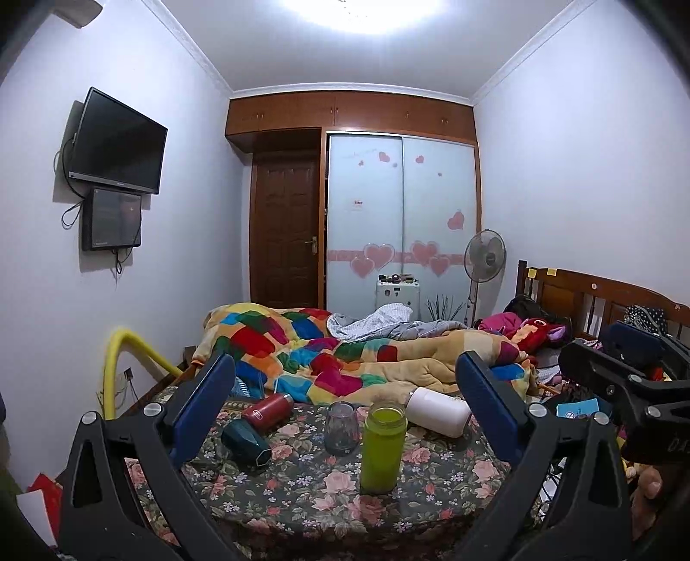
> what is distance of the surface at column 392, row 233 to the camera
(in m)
The camera is 2.37 metres from the surface at column 392, row 233.
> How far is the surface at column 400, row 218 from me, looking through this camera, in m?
Close to 2.35 metres.
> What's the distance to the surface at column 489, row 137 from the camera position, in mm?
1954 millimetres from the camera.
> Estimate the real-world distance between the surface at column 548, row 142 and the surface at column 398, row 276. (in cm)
They're about 162 centimetres apart.
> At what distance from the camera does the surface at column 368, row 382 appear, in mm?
It's roughly 863 millimetres from the lens.
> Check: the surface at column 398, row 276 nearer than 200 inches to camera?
yes
